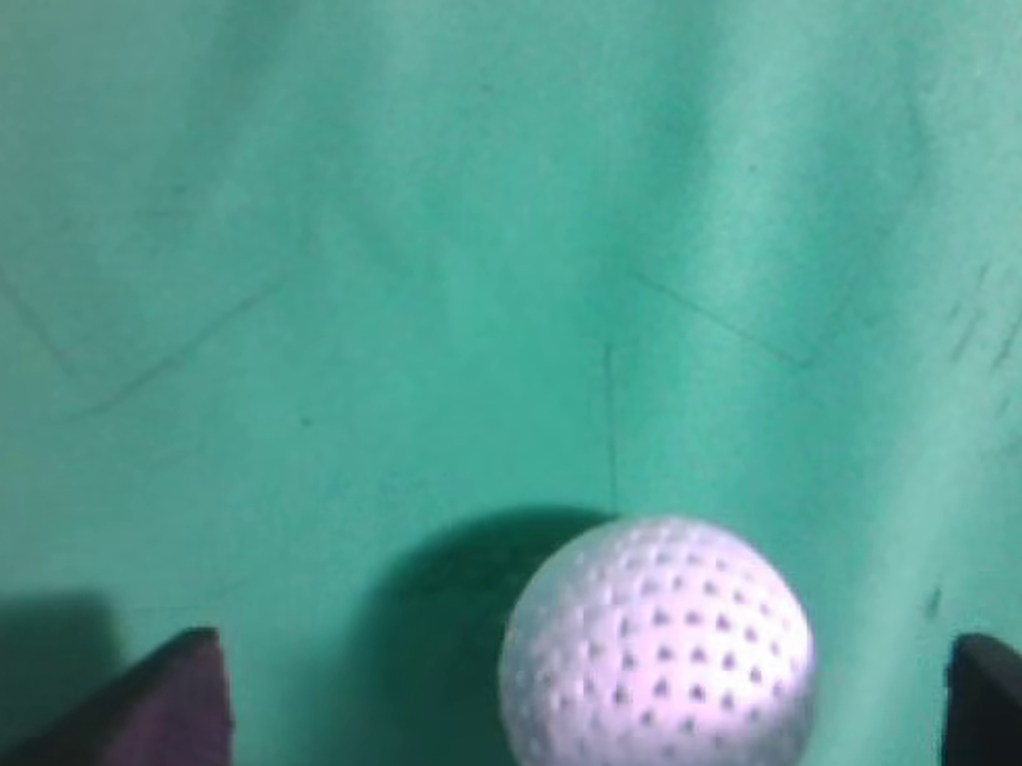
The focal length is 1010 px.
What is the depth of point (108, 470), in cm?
14.7
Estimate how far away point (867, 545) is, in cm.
15.6
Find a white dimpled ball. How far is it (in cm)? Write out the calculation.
Location: (658, 665)
Edge pixels: (499, 683), (814, 683)
Apparent size = 814 - 499 = 315 px
Actual size ≈ 3.7 cm
Depth = focal length * actual size / apparent size = 1010 * 3.7 / 315 = 11.9 cm
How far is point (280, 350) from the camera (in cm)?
14.4
